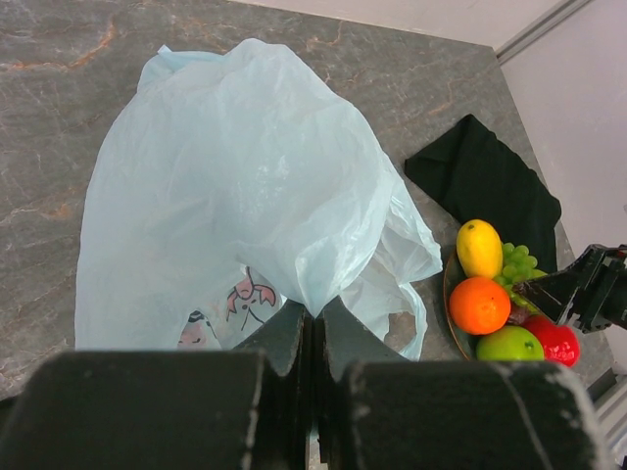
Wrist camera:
Where would you grab the red apple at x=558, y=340, its right or left side, to pull it out toward the nearest side edge of the image?
1: right
2: left
-> 1: right
Reading the picture as a north-up map, is the red apple further south than the yellow oblong fruit at x=480, y=252?
1: yes
2: no
-> 1: yes
If you swept your eyes down from the top edge of the picture, which of the yellow oblong fruit at x=480, y=252 or the red apple would you come to first?
1: the yellow oblong fruit
2: the red apple
-> 1: the yellow oblong fruit
